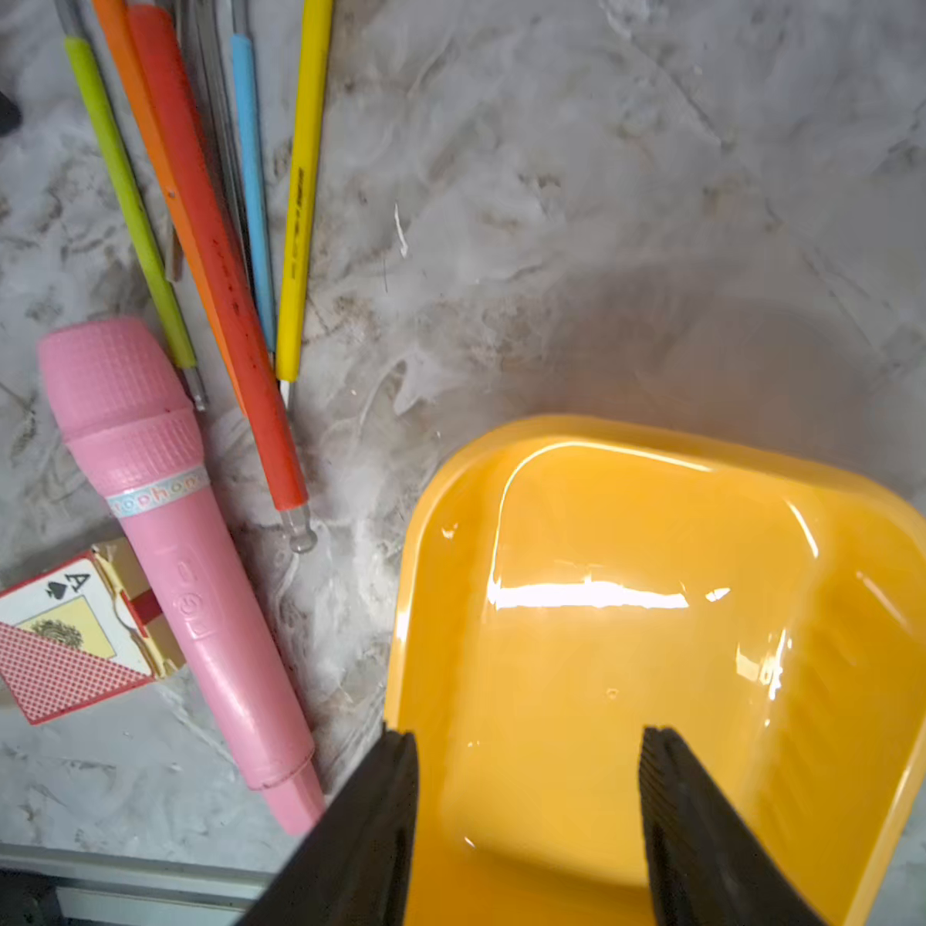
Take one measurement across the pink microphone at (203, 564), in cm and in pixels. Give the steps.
True size ≈ 22.0 cm
Opposite edges: (77, 325), (320, 785)
Apparent size = √((320 − 77)² + (785 − 325)²) = 520 px
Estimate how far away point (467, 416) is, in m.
0.220
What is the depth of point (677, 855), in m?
0.077
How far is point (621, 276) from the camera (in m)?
0.199
